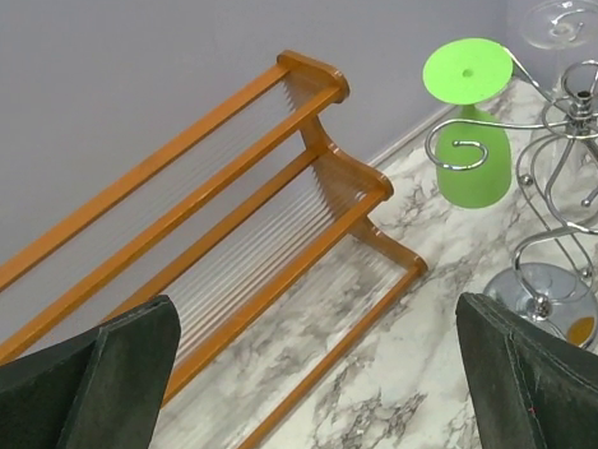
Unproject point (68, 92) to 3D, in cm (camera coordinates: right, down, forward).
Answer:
(-24.2, -13.8, 55.0)

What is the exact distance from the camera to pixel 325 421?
0.60m

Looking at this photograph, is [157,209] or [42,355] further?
[157,209]

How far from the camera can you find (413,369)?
615mm

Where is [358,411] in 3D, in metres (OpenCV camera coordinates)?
(0.074, 0.229, 0.600)

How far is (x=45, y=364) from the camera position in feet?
0.30

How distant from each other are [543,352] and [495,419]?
0.03 meters

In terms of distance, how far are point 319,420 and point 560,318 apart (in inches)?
12.70

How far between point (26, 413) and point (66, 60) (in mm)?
532

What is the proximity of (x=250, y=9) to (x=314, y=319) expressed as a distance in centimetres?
41.0

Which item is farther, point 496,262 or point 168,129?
point 496,262

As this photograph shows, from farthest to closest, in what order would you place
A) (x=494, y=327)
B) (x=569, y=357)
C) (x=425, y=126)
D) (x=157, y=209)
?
(x=425, y=126) → (x=157, y=209) → (x=494, y=327) → (x=569, y=357)

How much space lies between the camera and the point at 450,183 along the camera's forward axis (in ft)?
1.70

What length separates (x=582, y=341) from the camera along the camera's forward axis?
1.840ft

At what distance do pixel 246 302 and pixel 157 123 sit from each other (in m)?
0.25

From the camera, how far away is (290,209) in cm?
77.8

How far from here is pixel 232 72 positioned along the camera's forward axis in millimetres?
646

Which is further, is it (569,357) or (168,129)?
(168,129)

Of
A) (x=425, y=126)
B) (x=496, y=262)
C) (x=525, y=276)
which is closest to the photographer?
(x=525, y=276)

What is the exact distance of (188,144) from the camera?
0.54 m

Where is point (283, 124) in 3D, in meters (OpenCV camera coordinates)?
(-0.015, -0.102, 0.517)

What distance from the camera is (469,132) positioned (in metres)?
0.47

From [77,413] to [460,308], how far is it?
0.10 meters
